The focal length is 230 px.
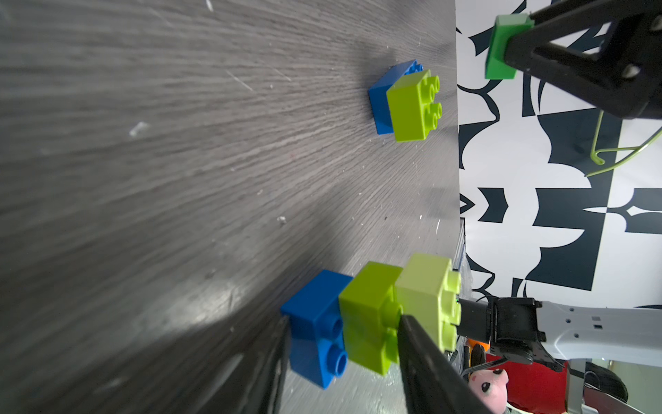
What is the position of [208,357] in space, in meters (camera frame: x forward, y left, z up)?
(0.069, 0.035, -0.041)

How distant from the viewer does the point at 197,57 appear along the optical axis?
2.42 inches

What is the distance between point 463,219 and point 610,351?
1.317 feet

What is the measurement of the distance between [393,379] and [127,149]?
237 mm

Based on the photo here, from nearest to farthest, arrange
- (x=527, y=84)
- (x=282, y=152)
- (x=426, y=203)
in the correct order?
1. (x=282, y=152)
2. (x=426, y=203)
3. (x=527, y=84)

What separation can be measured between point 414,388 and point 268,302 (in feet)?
0.188

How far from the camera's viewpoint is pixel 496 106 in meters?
0.528

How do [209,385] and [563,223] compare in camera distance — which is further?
[563,223]

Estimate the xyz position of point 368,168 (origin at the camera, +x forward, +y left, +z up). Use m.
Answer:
(0.150, -0.024, 0.023)

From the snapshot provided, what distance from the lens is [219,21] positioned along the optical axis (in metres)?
0.065

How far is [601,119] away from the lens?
1.458 feet

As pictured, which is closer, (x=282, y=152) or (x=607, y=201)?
(x=282, y=152)

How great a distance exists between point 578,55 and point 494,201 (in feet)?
1.825

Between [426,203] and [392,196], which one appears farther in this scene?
[426,203]

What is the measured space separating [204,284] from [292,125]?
6.0 cm

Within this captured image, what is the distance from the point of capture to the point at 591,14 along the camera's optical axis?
0.399 ft

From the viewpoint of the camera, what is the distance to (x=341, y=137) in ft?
0.401

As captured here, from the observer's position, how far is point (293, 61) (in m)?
0.090

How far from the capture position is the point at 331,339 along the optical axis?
85mm

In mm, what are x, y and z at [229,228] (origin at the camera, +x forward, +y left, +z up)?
(72, 31, -6)

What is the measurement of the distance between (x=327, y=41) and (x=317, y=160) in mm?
54

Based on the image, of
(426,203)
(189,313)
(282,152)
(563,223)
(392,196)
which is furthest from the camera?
(563,223)

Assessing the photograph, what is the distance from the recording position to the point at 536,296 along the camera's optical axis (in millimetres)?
651
